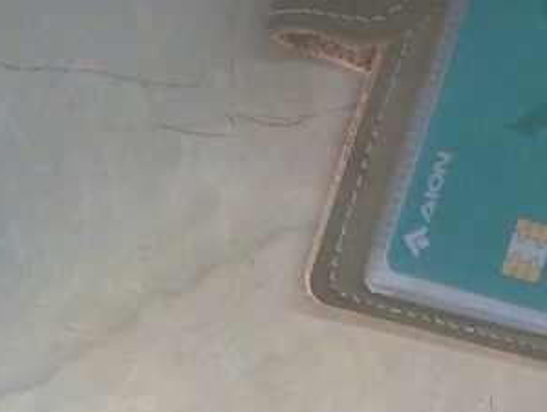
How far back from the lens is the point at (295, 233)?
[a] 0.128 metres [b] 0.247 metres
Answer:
a
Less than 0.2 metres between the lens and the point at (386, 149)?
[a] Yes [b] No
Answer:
a
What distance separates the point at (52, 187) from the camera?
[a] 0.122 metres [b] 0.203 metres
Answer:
a
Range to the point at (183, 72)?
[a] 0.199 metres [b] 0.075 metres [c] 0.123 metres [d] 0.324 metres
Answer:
c
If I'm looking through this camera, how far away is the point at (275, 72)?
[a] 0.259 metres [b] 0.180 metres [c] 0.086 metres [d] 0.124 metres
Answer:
d
